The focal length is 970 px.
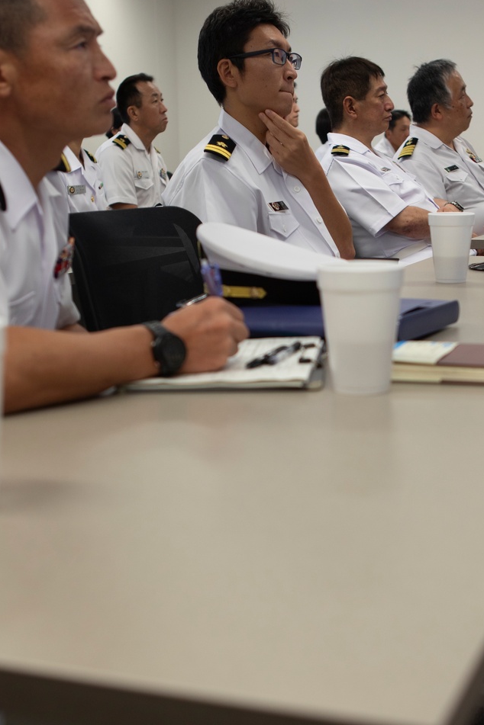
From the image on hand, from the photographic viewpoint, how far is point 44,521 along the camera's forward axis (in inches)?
29.6

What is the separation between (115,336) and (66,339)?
7 centimetres

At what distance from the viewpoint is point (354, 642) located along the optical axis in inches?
21.4

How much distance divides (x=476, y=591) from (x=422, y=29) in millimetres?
9905

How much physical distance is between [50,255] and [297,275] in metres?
0.39

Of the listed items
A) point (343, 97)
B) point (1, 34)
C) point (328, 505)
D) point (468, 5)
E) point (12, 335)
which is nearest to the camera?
point (328, 505)

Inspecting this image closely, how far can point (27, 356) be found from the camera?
105cm

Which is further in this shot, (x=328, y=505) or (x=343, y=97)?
(x=343, y=97)

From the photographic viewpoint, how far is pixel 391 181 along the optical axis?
343cm

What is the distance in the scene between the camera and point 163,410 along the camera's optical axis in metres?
1.06

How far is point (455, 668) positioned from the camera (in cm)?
51

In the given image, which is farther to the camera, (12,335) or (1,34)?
(1,34)

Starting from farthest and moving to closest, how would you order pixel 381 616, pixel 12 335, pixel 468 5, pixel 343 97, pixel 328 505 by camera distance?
pixel 468 5
pixel 343 97
pixel 12 335
pixel 328 505
pixel 381 616

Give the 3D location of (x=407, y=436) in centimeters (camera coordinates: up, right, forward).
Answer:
(-7, 16, 94)

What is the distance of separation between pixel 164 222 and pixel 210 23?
0.90 metres

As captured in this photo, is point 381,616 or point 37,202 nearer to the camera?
point 381,616

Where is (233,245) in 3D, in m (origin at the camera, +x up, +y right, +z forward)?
(0.16, -0.01, 1.31)

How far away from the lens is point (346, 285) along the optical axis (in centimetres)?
105

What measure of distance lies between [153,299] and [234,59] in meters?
0.94

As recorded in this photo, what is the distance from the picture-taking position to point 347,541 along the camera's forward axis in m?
0.69

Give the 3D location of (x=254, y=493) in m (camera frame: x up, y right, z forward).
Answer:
(-0.11, 0.01, 0.79)

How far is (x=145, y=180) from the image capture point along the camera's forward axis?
233 inches

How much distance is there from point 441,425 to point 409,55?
9501 mm
